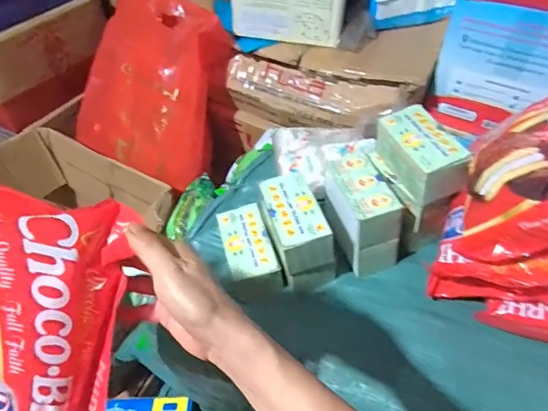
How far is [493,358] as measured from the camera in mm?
603

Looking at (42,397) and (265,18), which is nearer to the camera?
(42,397)

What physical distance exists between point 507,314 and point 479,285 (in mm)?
52

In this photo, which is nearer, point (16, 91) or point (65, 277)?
point (65, 277)

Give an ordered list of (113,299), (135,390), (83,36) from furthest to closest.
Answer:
(83,36) > (135,390) > (113,299)

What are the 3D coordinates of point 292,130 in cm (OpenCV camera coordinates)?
(3.9, -15.6, 88.8)

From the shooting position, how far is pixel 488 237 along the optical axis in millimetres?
516

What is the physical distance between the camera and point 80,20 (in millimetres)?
1156

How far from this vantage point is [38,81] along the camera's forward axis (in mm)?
1152

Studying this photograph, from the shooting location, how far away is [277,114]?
1023 mm

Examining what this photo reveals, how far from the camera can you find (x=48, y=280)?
31.7cm

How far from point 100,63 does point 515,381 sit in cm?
112.3

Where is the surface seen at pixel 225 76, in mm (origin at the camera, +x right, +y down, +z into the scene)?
(-115, -307, 1021)

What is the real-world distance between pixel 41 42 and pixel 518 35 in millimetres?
1095

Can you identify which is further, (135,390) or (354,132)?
(135,390)

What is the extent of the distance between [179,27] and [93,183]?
0.485 m

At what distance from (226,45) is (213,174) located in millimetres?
317

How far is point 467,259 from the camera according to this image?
55.7 centimetres

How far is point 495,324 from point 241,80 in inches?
29.30

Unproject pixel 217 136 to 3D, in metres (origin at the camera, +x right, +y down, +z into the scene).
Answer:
(-0.142, -0.173, 1.080)

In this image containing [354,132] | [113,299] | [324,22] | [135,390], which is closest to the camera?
[113,299]

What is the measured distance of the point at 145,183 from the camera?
39.27 inches

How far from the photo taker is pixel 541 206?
0.460 metres
